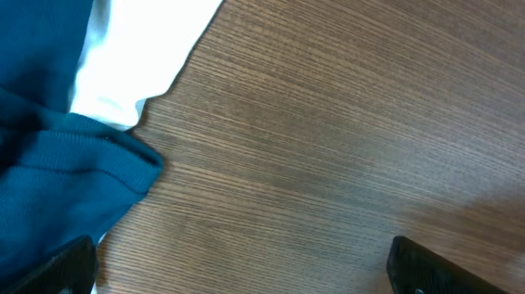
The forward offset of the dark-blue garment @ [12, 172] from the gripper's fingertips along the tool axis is 46 millimetres.
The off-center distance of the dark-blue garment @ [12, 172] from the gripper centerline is 106 millimetres left.
